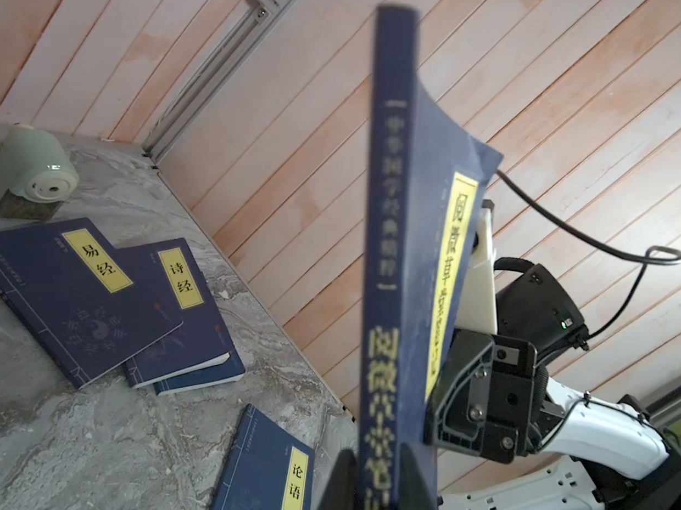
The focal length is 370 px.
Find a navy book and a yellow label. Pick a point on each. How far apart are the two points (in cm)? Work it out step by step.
Navy book: at (83, 302), depth: about 41.3 cm
Yellow label: at (83, 242), depth: about 45.6 cm
Offset in the image plane: about 7.2 cm
Depth offset = 45.6 - 41.3 = 4.3 cm
Total distance = sqrt(offset in the image plane^2 + depth offset^2) = sqrt(7.2^2 + 4.3^2) = 8.4 cm
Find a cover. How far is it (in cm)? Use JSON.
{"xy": [196, 347], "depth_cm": 47.6}
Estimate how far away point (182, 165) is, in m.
0.765
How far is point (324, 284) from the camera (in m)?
0.771
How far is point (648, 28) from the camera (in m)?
0.626
